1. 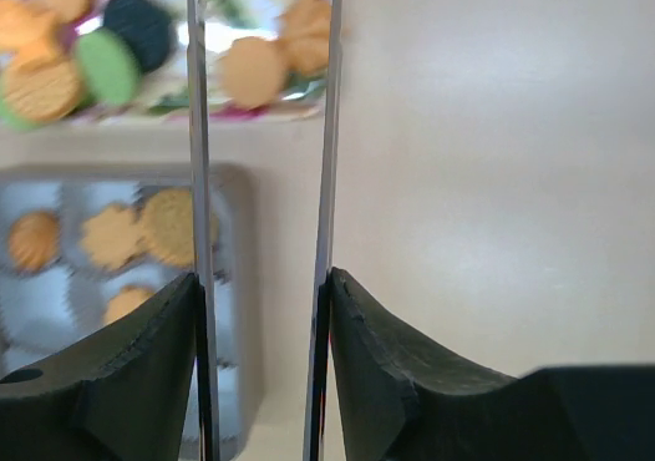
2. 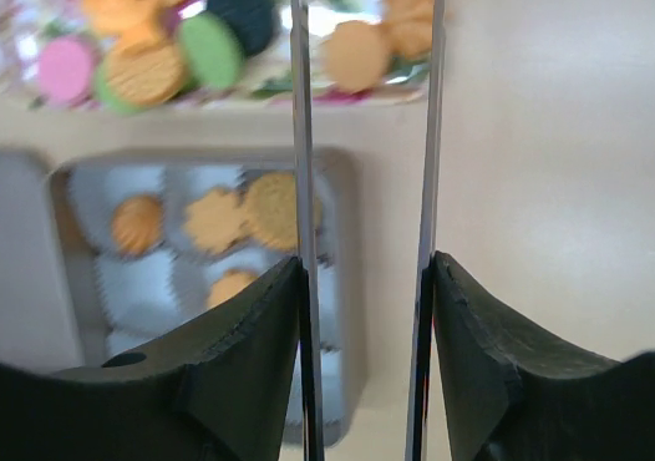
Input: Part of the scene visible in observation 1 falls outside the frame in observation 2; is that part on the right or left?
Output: Right.
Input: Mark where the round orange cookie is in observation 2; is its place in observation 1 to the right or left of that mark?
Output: Left.
